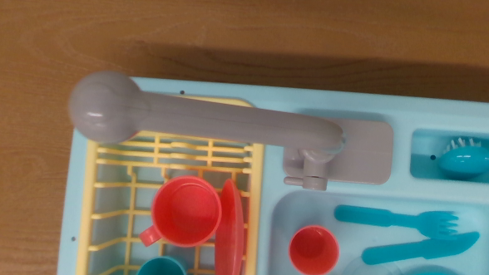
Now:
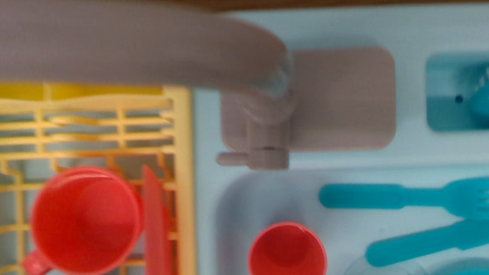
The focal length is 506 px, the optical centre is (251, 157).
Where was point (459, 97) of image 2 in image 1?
[433, 156]
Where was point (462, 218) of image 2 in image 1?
[428, 238]
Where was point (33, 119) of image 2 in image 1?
[153, 140]
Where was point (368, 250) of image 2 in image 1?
[364, 253]
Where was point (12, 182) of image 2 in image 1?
[130, 181]
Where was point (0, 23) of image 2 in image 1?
[248, 122]
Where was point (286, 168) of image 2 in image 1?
[324, 190]
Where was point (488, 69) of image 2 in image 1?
[452, 141]
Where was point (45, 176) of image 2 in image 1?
[152, 179]
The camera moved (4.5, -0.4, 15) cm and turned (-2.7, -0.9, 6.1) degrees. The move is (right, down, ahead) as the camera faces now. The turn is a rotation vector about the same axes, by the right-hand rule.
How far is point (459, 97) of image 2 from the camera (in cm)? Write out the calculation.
In image 1: (433, 156)
Lens distortion: small
Without the rotation = (433, 156) rotated by (2.7, 0.9, -6.1) degrees = (440, 112)
Parallax in x = 440 - 459 = -19 px
Pixels from centre = 440 - 251 = 189 px
Depth = (focal length × move right - pixels from centre × move ahead) / parallax = (506 × 4.5 - 189 × 15) / (-19) = (2277 - 2835) / (-19) = -558 / (-19) = 29.4 cm
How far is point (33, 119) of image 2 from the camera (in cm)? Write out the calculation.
In image 1: (153, 140)
Lens distortion: small
Without the rotation = (153, 140) rotated by (2.7, 0.9, -6.1) degrees = (158, 126)
Parallax in x = 158 - 33 = 125 px
Pixels from centre = 158 - 251 = -93 px
Depth = (focal length × move right - pixels from centre × move ahead) / parallax = (506 × 4.5 - (-93) × 15) / 125 = (2277 - (-1395)) / 125 = 3672 / 125 = 29.4 cm
